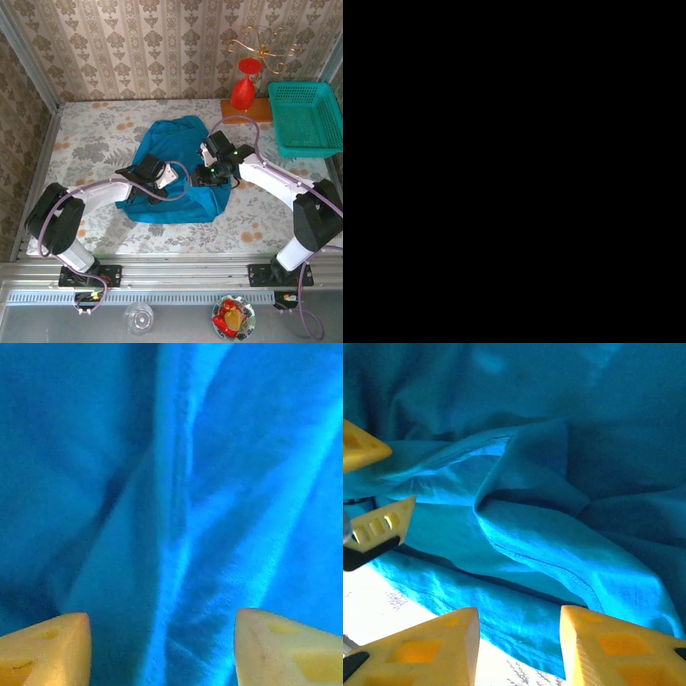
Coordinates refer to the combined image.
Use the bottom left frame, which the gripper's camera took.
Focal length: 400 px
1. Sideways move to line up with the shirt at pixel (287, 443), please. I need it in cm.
About 3.3 centimetres right.
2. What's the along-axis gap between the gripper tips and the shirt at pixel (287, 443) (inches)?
Looks like 1.2 inches.
